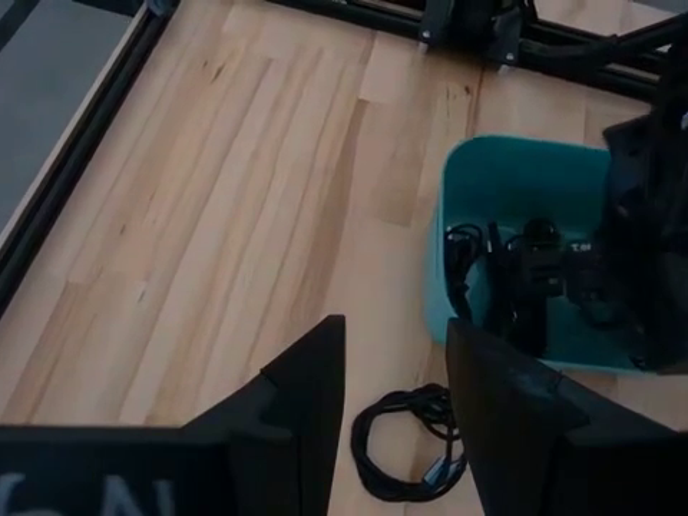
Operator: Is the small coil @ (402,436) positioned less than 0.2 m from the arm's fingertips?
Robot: nope
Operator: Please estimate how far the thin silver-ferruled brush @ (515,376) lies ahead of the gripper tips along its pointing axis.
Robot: thin silver-ferruled brush not visible
